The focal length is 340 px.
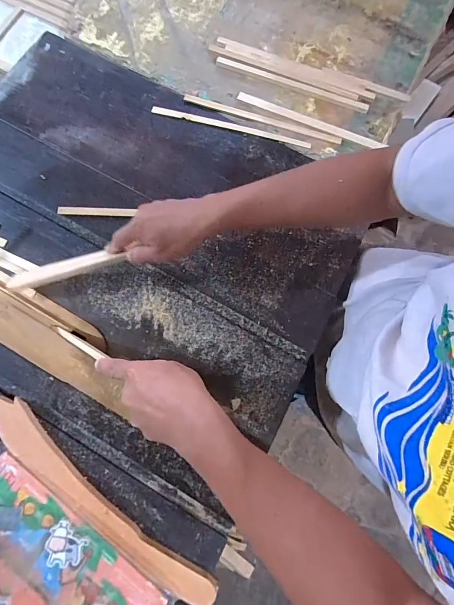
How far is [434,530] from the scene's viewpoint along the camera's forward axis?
25.6cm

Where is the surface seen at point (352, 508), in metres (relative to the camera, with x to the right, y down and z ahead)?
(0.444, 0.707, 1.383)

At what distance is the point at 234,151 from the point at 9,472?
2.006 feet

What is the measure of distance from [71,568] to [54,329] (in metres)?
0.309

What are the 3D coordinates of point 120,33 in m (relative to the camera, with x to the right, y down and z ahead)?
(-0.224, -0.567, 0.629)

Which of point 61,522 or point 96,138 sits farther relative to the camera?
point 96,138

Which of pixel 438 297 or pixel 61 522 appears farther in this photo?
pixel 61 522

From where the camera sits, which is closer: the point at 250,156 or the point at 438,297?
the point at 438,297

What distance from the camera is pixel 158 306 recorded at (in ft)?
1.871

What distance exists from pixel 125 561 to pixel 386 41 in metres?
1.012

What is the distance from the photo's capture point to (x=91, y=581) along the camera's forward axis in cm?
50.8

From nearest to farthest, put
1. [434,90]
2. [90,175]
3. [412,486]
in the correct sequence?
[412,486]
[90,175]
[434,90]

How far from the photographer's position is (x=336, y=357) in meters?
0.565

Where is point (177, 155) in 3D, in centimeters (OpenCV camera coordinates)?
(-9.0, -27.4, 59.2)

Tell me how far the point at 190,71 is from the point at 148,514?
75.7 centimetres

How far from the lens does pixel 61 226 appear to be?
582mm

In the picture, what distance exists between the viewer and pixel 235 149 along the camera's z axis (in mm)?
603

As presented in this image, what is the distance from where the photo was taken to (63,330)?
54.6cm

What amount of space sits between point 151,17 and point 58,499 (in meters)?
0.882

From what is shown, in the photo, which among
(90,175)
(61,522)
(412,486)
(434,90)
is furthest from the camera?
(434,90)

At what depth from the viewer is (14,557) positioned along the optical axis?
1.633 ft

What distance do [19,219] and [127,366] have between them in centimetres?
36.4

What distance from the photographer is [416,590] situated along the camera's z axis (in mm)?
324
